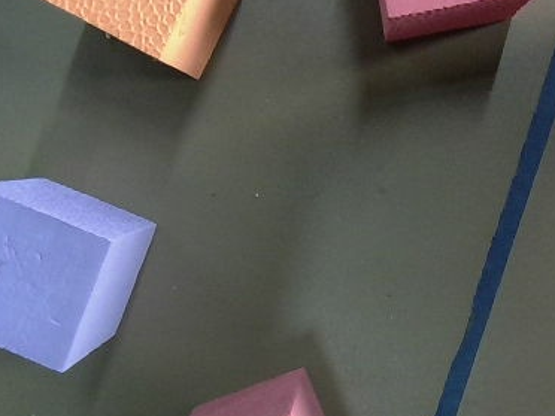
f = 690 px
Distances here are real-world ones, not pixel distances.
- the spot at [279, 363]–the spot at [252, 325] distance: 22 mm
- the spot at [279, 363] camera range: 335 mm
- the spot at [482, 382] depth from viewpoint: 322 mm
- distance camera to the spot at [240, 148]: 330 mm
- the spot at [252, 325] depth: 336 mm
